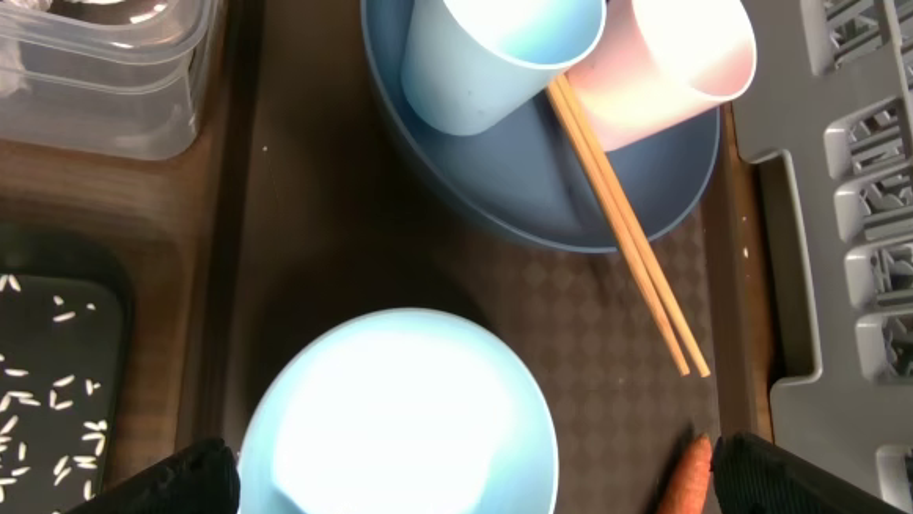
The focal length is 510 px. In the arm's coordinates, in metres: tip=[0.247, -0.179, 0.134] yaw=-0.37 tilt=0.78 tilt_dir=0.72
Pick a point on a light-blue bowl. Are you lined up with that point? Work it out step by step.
Light-blue bowl: at (399, 462)
Where the gripper would land if it went straight down: (335, 425)
Offset right in the image ≈ 0.029 m
Offset up in the image ≈ -0.017 m
Image right, in the arm's axes = (cos(yaw), sin(yaw)) = (cos(-0.37), sin(-0.37)) = (0.932, -0.362)
Image up, in the arm's axes = (-sin(yaw), cos(yaw)) = (0.362, 0.932)
Move = offset right × image right + offset up × image up = 0.029 × (0.932, -0.362) + (-0.017) × (0.362, 0.932) = (0.021, -0.026) m
New position = tip + move = (0.247, -0.179) + (0.021, -0.026) = (0.268, -0.205) m
Distance to move = √(0.021² + (-0.026)²) = 0.033 m
Lined up (within 0.02 m)? 0.033 ≥ 0.02, so no
